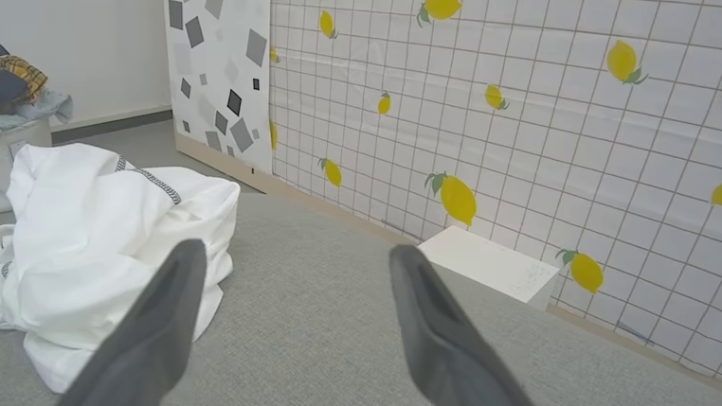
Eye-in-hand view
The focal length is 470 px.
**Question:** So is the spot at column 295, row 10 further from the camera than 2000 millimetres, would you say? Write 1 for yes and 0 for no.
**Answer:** 0

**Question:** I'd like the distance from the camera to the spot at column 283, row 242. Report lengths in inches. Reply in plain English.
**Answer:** The spot at column 283, row 242 appears at a camera distance of 19 inches.

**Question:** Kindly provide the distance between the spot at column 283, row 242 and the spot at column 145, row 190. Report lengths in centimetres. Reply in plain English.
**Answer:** From the spot at column 283, row 242 to the spot at column 145, row 190 it is 16 centimetres.

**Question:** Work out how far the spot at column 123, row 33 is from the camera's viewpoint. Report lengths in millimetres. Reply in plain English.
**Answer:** The range from the camera to the spot at column 123, row 33 is 1790 millimetres.

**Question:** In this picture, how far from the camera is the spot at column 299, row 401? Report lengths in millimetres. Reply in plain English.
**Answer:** The estimated depth of the spot at column 299, row 401 from the camera is 289 millimetres.

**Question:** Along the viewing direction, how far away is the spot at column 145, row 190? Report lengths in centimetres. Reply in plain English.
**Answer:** The spot at column 145, row 190 lies at roughly 37 centimetres from the camera.

